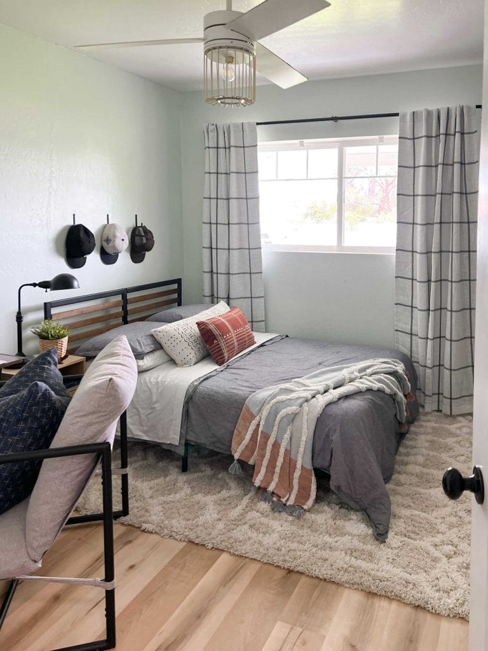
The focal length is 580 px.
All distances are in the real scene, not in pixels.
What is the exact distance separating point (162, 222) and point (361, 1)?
8.35 feet

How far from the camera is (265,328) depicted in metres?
5.05

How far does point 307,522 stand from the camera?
9.24 ft

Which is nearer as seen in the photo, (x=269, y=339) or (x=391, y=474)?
(x=391, y=474)

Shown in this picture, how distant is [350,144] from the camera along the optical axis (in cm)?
461

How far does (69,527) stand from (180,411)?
87 centimetres

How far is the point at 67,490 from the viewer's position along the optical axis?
1.89 meters

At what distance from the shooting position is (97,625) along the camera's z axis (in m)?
2.12

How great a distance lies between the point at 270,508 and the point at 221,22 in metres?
2.25

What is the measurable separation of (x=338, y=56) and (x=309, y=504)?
291 centimetres

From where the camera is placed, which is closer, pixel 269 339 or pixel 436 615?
pixel 436 615

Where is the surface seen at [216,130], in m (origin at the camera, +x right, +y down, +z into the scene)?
(-0.23, -1.63, 4.83)

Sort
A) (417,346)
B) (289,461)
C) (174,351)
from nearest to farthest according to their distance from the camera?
1. (289,461)
2. (174,351)
3. (417,346)

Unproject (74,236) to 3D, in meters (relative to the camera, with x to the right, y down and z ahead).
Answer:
(-1.12, -0.59, 3.81)

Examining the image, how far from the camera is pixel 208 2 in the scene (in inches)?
113

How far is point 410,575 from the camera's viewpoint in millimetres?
2402

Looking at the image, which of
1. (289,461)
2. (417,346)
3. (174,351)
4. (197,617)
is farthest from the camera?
(417,346)

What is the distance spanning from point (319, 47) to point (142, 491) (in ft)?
9.57

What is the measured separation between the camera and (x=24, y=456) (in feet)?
5.81

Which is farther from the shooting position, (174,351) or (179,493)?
(174,351)

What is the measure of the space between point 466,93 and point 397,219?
99 cm

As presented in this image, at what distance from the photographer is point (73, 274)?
3.95 m

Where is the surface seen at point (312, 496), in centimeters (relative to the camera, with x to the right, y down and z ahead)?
(35, 86, 290)
